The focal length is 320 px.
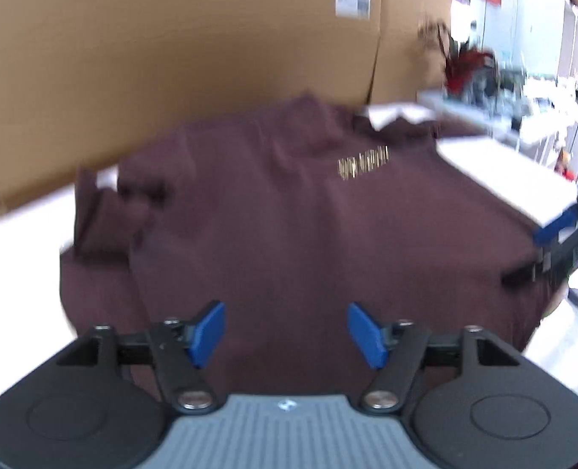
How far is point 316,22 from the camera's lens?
42.9 centimetres

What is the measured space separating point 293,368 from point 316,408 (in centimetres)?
12.6

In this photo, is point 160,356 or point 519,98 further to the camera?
point 519,98

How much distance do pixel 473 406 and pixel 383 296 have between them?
0.162 metres

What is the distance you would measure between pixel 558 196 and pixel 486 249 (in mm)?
239

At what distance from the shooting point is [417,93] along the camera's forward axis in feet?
2.129

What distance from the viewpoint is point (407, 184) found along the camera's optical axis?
0.322 meters

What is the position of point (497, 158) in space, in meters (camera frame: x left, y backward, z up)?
(-0.327, -0.408, 0.119)

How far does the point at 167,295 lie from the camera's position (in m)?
0.216

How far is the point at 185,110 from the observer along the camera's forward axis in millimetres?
424

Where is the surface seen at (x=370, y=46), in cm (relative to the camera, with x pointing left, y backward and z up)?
(-15.6, -50.9, 35.7)

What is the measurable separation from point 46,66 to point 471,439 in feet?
1.606

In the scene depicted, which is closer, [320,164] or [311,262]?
[311,262]

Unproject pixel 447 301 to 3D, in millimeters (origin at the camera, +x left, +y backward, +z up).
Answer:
(-115, -205, -49)

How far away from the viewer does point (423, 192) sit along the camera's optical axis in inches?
12.25

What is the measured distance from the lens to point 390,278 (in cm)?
22.2

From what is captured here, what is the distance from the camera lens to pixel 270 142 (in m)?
0.367

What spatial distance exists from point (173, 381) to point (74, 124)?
1.416ft

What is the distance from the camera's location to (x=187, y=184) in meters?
0.299

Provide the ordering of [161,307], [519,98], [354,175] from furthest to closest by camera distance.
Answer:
1. [519,98]
2. [354,175]
3. [161,307]

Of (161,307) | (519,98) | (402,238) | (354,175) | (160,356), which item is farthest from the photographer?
(519,98)

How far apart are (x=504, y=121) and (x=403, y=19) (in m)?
0.296

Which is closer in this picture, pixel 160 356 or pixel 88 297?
pixel 160 356
